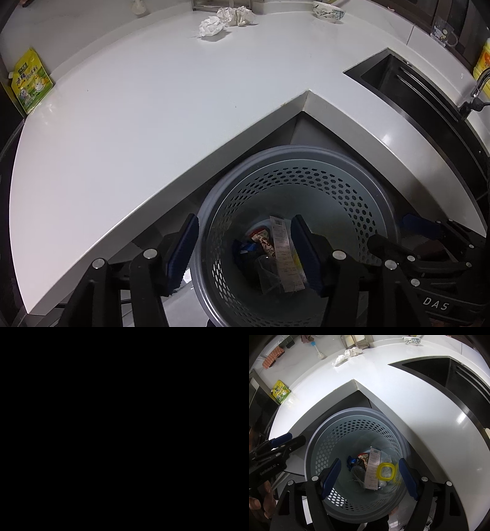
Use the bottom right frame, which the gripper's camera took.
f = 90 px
<question>I'd like to know the distance between the surface at (x=428, y=371) and the surface at (x=369, y=394). Use cm.</question>
<answer>15.1 cm</answer>
<question>I'd like to know the distance between the surface at (x=332, y=421) and the surface at (x=385, y=379). Use cm.</question>
<answer>17.3 cm</answer>
<question>I'd like to know the distance between the surface at (x=442, y=468) and the surface at (x=365, y=375). Use cm.</question>
<answer>21.5 cm</answer>
